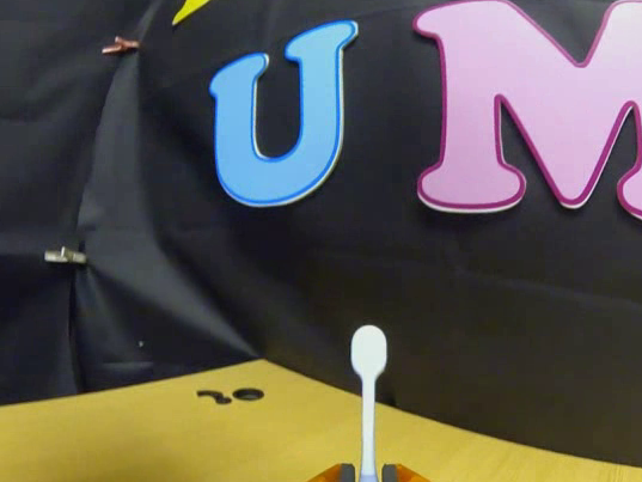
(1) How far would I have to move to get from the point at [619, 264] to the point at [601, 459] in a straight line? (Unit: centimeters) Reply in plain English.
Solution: Measured in 3D, the distance from the point at [619, 264] to the point at [601, 459] is 26.0 centimeters.
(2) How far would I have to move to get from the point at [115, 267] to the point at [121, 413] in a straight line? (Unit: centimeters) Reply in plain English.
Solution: Measured in 3D, the distance from the point at [115, 267] to the point at [121, 413] is 45.6 centimeters.
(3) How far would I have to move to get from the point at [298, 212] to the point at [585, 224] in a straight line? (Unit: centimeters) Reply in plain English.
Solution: Measured in 3D, the distance from the point at [298, 212] to the point at [585, 224] is 37.4 centimeters.
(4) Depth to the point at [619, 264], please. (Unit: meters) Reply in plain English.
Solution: The point at [619, 264] is at a depth of 0.275 meters.
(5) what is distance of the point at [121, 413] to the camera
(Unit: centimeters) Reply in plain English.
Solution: The depth of the point at [121, 413] is 46.0 centimeters.
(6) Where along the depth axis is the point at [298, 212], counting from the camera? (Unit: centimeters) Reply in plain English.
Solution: The z-distance from the camera to the point at [298, 212] is 54.8 centimeters.
